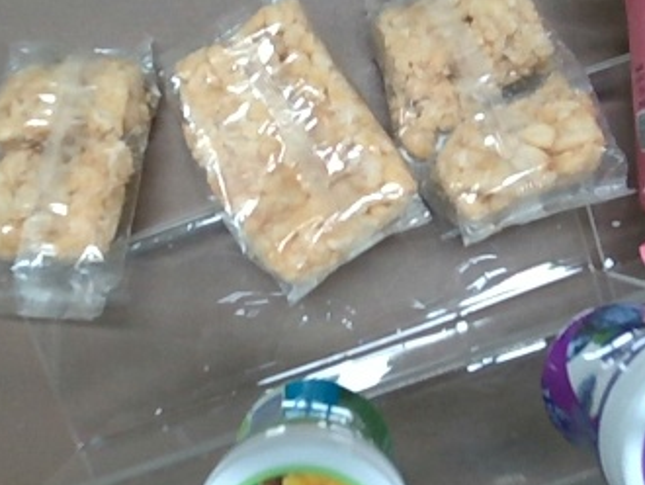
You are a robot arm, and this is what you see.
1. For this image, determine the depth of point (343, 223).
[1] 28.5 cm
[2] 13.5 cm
[1]
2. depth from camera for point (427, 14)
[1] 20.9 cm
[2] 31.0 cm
[2]
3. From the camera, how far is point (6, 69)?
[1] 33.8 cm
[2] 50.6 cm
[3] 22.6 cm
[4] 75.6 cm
[1]
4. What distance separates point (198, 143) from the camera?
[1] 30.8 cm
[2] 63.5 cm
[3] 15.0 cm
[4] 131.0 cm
[1]
